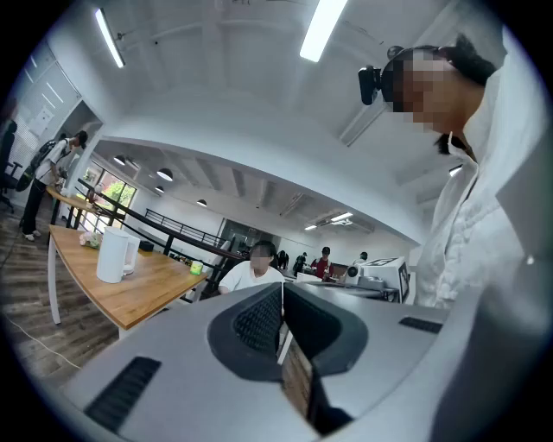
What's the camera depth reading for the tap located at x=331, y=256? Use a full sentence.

This photo doesn't show any tap.

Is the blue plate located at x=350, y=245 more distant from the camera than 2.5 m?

No blue plate in view, so I can't say.

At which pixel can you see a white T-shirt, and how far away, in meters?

x=237, y=277, 1.01 m

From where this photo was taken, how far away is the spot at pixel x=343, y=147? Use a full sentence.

The depth at the spot at pixel x=343, y=147 is 2.11 m.

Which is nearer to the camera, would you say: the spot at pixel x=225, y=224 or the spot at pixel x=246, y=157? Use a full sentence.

Of the spot at pixel x=225, y=224 and the spot at pixel x=246, y=157, the camera is closer to the spot at pixel x=246, y=157.

